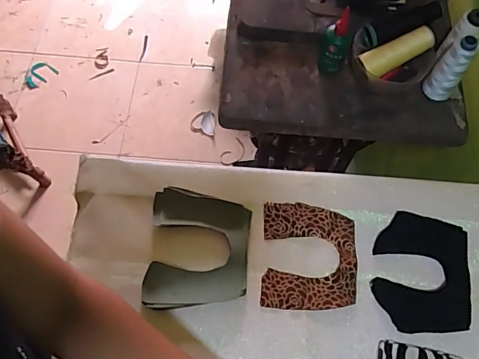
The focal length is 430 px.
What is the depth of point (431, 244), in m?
0.551
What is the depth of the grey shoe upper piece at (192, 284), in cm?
55.7
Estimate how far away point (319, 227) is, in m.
0.564
